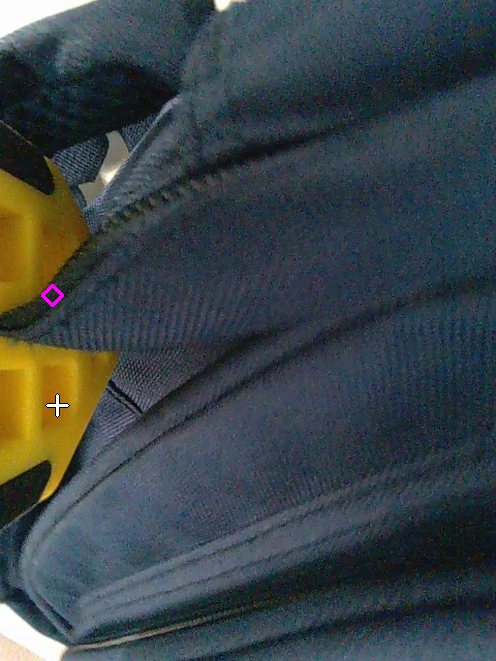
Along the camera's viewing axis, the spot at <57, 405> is 71 millimeters out.
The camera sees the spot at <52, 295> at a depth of 63 millimeters.
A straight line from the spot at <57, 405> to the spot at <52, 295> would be 20 millimeters long.
